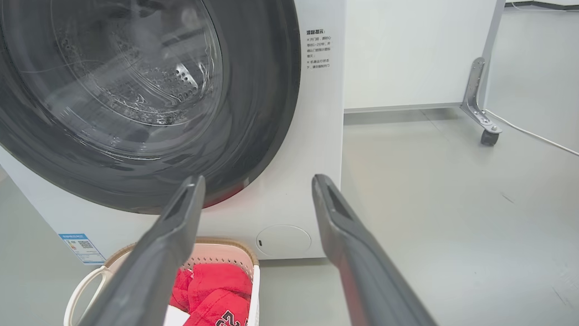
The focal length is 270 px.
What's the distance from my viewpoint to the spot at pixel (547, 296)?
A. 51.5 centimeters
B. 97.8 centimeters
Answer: A
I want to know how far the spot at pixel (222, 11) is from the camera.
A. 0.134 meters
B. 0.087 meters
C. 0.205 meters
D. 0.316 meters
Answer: D
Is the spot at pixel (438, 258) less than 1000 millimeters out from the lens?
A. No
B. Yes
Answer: B
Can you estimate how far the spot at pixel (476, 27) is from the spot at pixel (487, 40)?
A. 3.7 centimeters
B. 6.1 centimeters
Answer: B
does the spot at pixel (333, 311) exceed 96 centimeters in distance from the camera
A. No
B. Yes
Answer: A
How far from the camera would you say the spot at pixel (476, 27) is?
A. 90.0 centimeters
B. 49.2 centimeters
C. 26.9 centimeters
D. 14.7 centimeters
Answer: A
